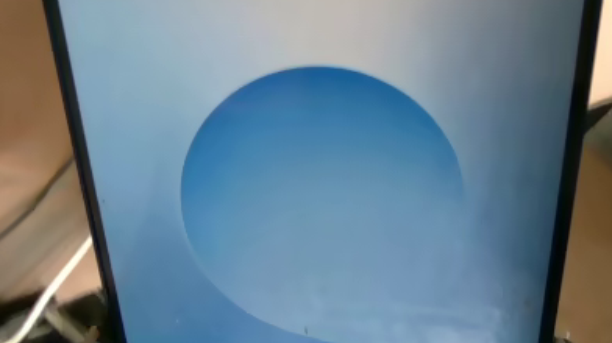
In this picture, how far from the camera is the point at (505, 156)? Measure in meters. Answer in JSON. -> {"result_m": 0.077}
Which has the larger depth value, the point at (53, 200) or the phone @ (334, 215)? Answer in JSON. -> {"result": "point at (53, 200)"}
Could you estimate how far the point at (298, 78) is from the camera? Measure in meters. Answer in JSON. -> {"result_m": 0.076}
Estimate the real-world distance between the point at (53, 200) and the phone @ (334, 215). Measure in meters. Answer in JSON. -> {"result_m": 0.469}
